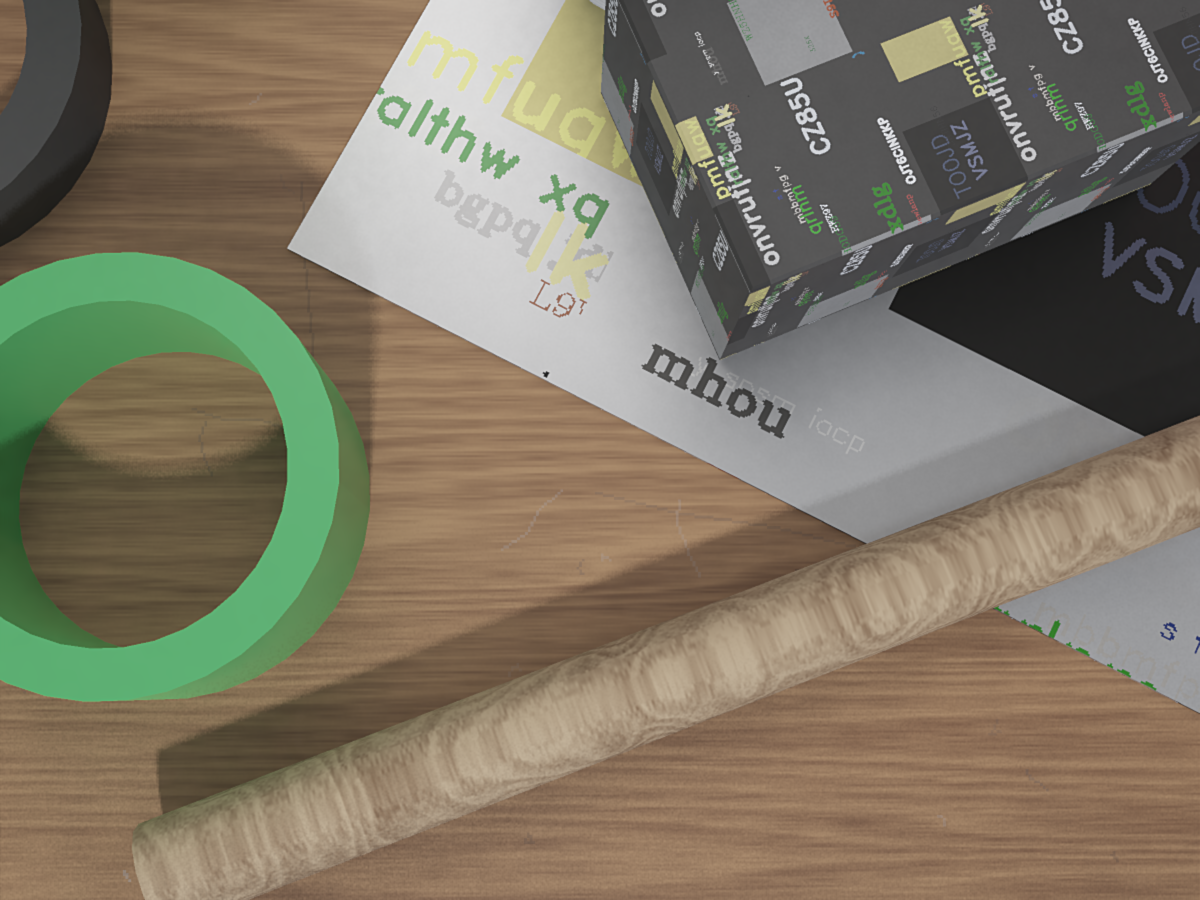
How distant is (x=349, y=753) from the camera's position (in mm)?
321

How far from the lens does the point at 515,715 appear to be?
0.318m

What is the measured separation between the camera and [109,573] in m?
0.348

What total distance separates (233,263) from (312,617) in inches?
3.79

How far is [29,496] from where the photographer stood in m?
0.350

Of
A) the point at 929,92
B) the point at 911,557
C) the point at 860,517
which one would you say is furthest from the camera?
the point at 860,517

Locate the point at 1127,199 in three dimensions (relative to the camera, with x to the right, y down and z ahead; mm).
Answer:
(138, -65, 368)

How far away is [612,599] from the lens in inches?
13.75

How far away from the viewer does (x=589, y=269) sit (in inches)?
14.24

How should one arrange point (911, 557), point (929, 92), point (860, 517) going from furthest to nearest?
point (860, 517) → point (911, 557) → point (929, 92)

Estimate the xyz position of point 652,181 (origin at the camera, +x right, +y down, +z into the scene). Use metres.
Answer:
(0.013, -0.067, 0.349)

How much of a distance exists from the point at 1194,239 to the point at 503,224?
0.589 ft

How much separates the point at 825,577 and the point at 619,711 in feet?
0.187

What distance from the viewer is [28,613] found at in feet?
1.048

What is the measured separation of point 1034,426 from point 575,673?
134mm

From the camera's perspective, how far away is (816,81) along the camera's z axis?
11.96 inches

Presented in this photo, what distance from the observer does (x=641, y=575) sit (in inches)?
13.80

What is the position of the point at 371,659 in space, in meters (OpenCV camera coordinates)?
(-0.056, 0.051, 0.346)

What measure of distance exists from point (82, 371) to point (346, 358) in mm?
64

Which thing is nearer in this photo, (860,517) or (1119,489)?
(1119,489)

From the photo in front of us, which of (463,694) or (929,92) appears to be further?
(463,694)

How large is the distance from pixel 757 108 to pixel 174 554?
177 mm

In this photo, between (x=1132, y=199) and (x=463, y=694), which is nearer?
(x=463, y=694)
